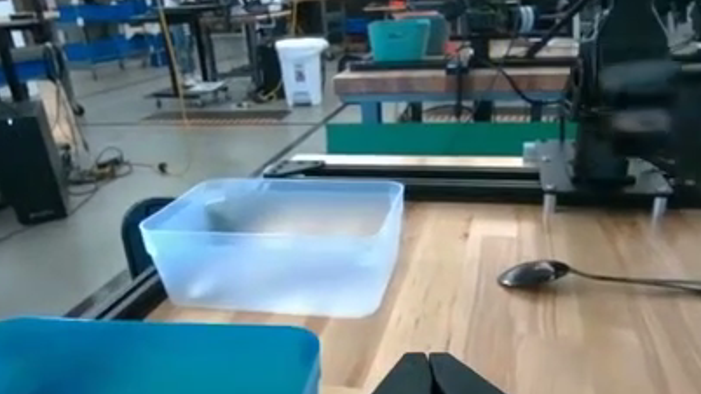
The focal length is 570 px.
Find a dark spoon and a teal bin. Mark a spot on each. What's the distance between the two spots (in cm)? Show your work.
Dark spoon: pixel (532, 274), depth: about 45.0 cm
Teal bin: pixel (400, 35), depth: about 169.5 cm
Difference across the image: about 73.7 cm
Depth difference = 169.5 - 45.0 = 124.5 cm
Straight-line distance = sqrt(difference across the image^2 + depth difference^2) = sqrt(73.7^2 + 124.5^2) = 144.7 cm
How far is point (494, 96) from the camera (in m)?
1.559
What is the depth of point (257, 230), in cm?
52.7
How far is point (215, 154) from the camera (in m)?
3.921
